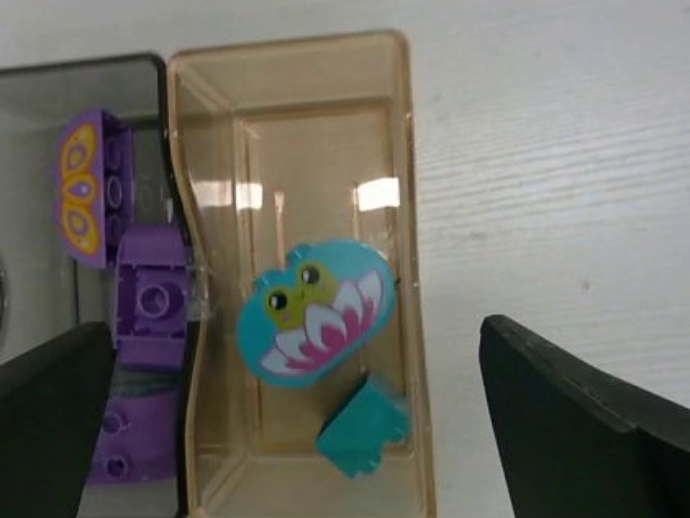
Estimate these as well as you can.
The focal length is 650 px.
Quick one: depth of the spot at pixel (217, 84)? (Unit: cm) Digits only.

23.8

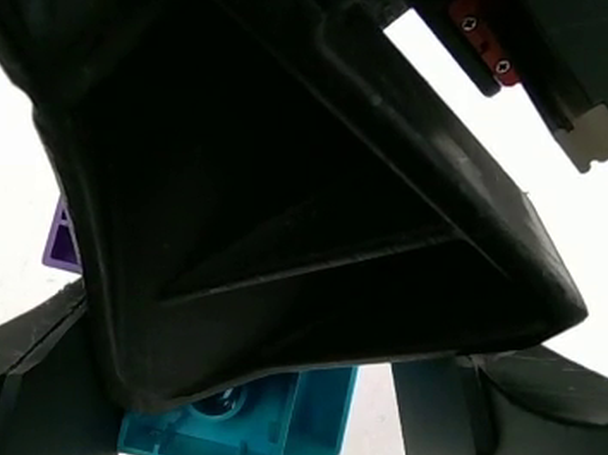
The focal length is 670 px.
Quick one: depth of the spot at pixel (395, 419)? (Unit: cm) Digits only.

36.6

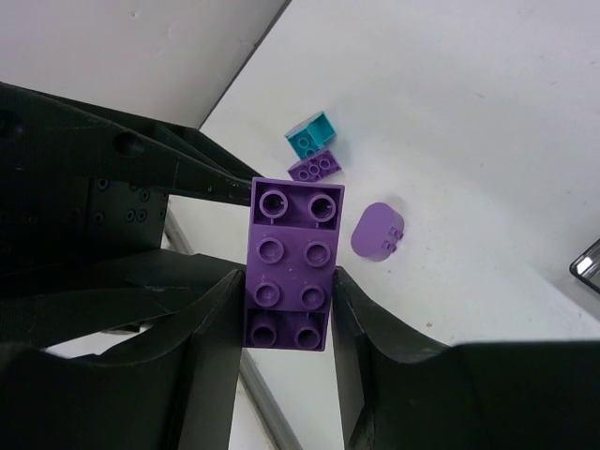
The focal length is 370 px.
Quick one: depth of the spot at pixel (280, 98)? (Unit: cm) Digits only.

58.4

